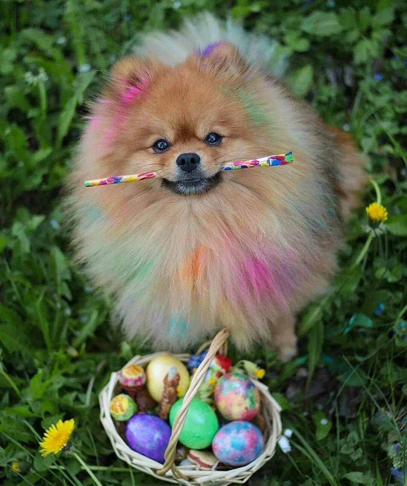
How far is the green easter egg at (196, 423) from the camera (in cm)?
76.9
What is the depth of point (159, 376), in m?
0.813
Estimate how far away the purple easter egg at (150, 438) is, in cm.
77.2
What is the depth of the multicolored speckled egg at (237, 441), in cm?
75.5
